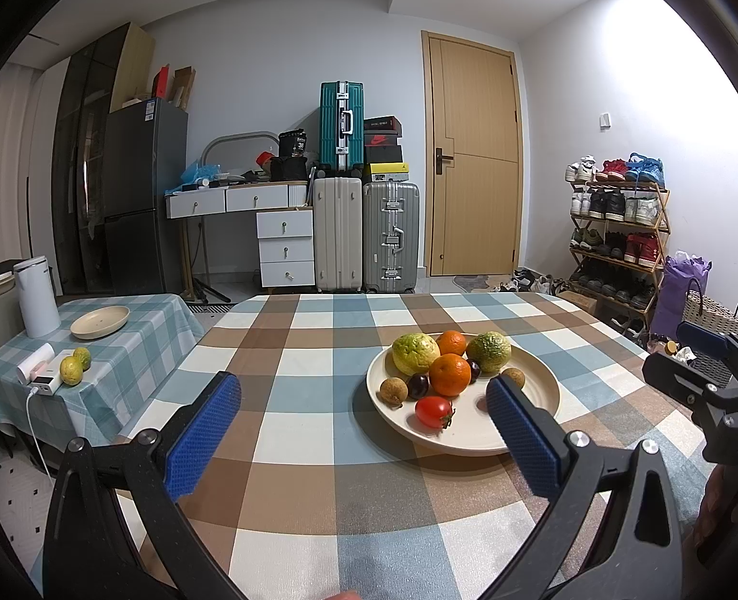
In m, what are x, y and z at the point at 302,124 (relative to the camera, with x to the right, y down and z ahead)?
(-0.496, -1.305, 1.890)

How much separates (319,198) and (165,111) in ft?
4.318

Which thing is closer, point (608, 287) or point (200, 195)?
point (608, 287)

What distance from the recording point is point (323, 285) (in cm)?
184.0

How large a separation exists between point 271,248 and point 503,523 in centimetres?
178.6

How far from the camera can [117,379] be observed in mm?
432

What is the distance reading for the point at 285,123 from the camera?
1.865m

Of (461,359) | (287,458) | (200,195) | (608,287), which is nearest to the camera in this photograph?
(287,458)

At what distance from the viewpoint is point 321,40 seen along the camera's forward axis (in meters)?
1.645

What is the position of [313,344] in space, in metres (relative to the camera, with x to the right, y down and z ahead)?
(-0.075, 0.061, 0.395)

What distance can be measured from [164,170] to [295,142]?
94.4cm

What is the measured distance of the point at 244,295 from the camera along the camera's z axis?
6.252ft

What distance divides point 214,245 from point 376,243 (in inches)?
50.39

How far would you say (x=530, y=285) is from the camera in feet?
6.656

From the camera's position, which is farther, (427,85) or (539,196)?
(539,196)

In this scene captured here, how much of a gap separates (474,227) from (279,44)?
2267 mm

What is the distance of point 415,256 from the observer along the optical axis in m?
1.852

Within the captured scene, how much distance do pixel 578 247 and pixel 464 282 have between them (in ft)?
3.258

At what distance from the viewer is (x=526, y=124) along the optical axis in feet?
6.782

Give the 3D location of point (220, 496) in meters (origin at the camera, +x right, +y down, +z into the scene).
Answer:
(-0.106, 0.144, 0.159)

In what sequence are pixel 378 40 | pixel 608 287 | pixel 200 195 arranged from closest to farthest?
pixel 608 287 → pixel 200 195 → pixel 378 40

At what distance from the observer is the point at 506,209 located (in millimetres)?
2326

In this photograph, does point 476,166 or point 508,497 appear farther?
point 476,166
